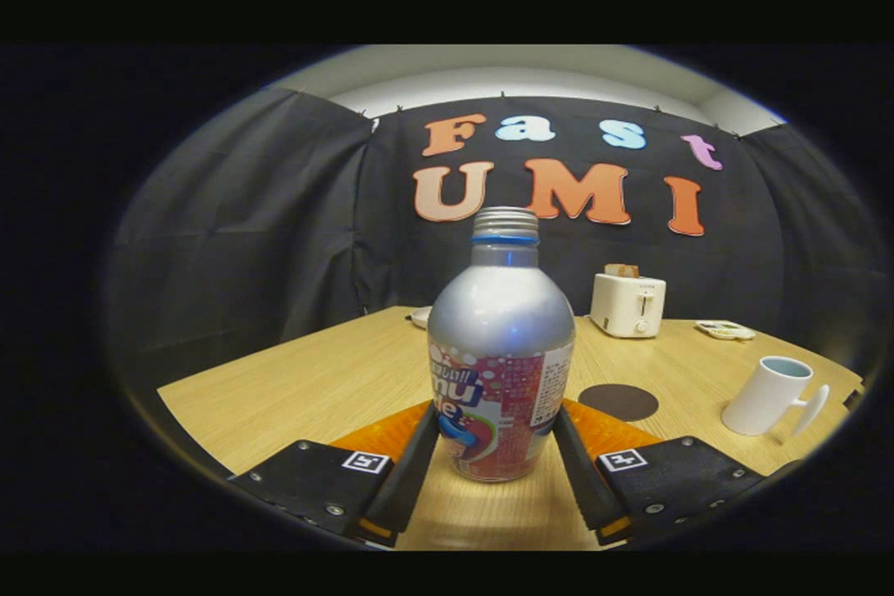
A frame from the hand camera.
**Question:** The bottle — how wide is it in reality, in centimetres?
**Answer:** 5.6

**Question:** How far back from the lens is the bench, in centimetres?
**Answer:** 24.0

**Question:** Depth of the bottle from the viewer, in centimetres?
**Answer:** 9.7

